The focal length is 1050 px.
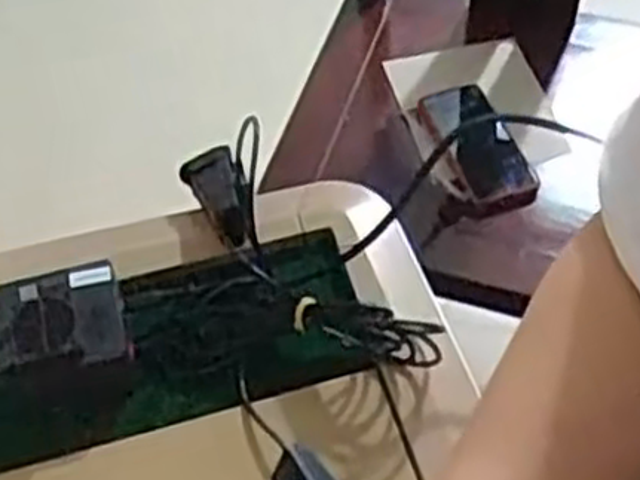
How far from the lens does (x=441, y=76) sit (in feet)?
4.035

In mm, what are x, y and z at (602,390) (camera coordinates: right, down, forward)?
(105, 55, 399)

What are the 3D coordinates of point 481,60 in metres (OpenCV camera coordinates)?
(0.193, -0.217, 1.252)

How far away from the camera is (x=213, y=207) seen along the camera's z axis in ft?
2.252

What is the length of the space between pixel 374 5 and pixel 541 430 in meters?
0.955

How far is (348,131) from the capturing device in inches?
46.66

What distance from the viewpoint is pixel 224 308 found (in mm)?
658

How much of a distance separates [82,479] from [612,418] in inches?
13.39

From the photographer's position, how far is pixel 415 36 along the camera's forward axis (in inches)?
51.94

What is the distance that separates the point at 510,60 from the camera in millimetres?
1250

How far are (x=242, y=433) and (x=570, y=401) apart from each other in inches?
10.92

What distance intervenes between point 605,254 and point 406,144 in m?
0.802

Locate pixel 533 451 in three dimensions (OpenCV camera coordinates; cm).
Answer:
(7.8, 7.7, 39.3)

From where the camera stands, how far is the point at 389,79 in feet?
3.965

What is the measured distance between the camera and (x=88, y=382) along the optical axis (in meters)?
0.638

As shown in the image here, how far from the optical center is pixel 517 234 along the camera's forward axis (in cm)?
110.5
